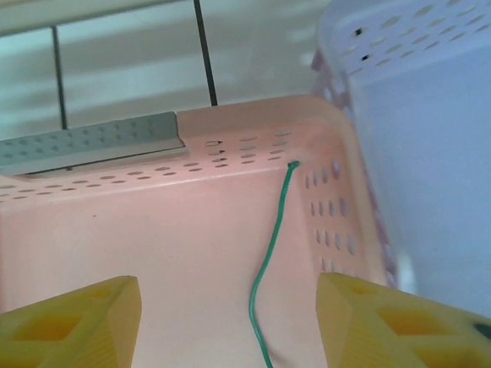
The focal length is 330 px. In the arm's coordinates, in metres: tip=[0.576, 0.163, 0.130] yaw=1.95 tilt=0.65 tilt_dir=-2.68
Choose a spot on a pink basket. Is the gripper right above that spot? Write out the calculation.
Pink basket: at (182, 220)
Spot straight below the gripper: (238, 260)
Gap right in the picture ≈ -0.033 m
Gap up in the picture ≈ 0.024 m
Picture right, in the arm's axes = (cos(yaw), sin(yaw)) = (cos(1.95), sin(1.95)) = (-0.370, 0.929)
Picture up, in the arm's axes = (-sin(yaw), cos(yaw)) = (-0.929, -0.370)
Move = gap right · picture right + gap up · picture up = -0.033 · (-0.370, 0.929) + 0.024 · (-0.929, -0.370) = (-0.010, -0.040) m
Goal = tip + move = (0.576, 0.163) + (-0.010, -0.040) = (0.566, 0.123) m
Distance to move = √((-0.010)² + (-0.040)²) = 0.041 m
Lined up (within 0.02 m)? 0.041 ≥ 0.02, so no
